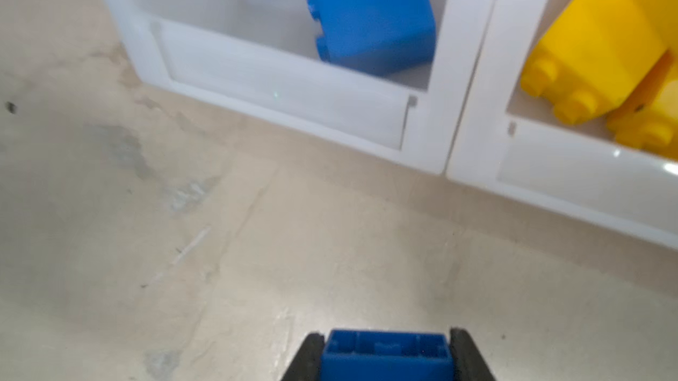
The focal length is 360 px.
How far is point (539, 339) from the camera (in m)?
0.143
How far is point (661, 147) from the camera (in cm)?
12.3
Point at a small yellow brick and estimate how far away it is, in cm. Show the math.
Position in the image: (601, 47)
Opposite edges: (563, 12), (641, 77)
Apparent size = √((641 − 563)² + (77 − 12)²) = 102 px
Real size ≈ 3.2 cm
Depth = focal length × real size / apparent size = 360 × 3.2 / 102 = 11.3 cm
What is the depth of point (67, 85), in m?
0.183
